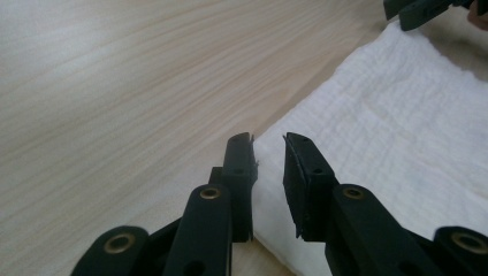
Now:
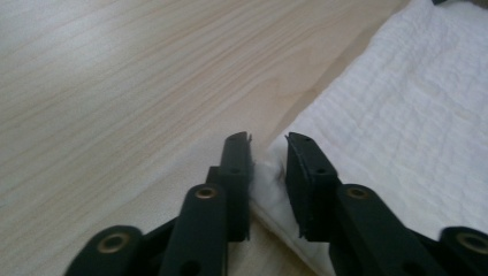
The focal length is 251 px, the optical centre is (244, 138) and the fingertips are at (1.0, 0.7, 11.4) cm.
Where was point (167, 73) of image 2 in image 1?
[157, 110]
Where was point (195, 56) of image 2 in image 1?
[183, 95]
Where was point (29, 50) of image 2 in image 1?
[32, 85]
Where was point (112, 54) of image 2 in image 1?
[108, 91]
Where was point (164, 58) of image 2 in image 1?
[155, 95]
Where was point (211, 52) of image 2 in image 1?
[198, 91]
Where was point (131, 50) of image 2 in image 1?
[126, 87]
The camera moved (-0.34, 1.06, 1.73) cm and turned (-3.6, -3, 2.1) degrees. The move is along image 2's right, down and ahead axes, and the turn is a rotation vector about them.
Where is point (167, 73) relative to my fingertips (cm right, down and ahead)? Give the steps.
Match in image 1: (157, 110)
Lens distortion: small
With the camera's turn undone = (157, 110) rotated by (3.6, 3, -2.1) degrees = (170, 97)
Disparity in y = 97 − 73 = 24 px
Pixels from centre = 97 − 138 = -41 px
Depth = (focal length × move down − pixels from centre × move ahead) ÷ disparity = (251 × 1.06 − (-41) × 1.73) ÷ 24 = (266.06 − (-70.93)) ÷ 24 = 336.99 ÷ 24 = 14.0 cm
Right of the camera = (x − centre x) × depth ÷ focal length = (167 − 244) × 14.0 ÷ 251 = -4.3 cm
Down from the camera = (y − centre y) × depth ÷ focal length = (73 − 138) × 14.0 ÷ 251 = -3.6 cm
From the fingertips = (right, down, depth) − fingertips = (-4.3, -3.6, 14.0) − (1.0, 0.7, 11.4) = (-5.3, -4.3, 2.6) cm
Between the fingers? no
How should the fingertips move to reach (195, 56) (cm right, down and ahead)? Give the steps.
Match in image 1: (183, 95)
Lens distortion: small
With the camera's turn undone = (183, 95) rotated by (3.6, 3, -2.1) degrees = (194, 81)
Disparity in y = 81 − 56 = 25 px
Pixels from centre = 81 − 138 = -57 px
Depth = (focal length × move down − pixels from centre × move ahead) ÷ disparity = (251 × 1.06 − (-57) × 1.73) ÷ 25 = (266.06 − (-98.61)) ÷ 25 = 364.67 ÷ 25 = 14.6 cm
Right of the camera = (x − centre x) × depth ÷ focal length = (195 − 244) × 14.6 ÷ 251 = -2.9 cm
Down from the camera = (y − centre y) × depth ÷ focal length = (56 − 138) × 14.6 ÷ 251 = -4.8 cm
From the fingertips = (right, down, depth) − fingertips = (-2.9, -4.8, 14.6) − (1.0, 0.7, 11.4) = (-3.9, -5.5, 3.2) cm
Between the fingers? no
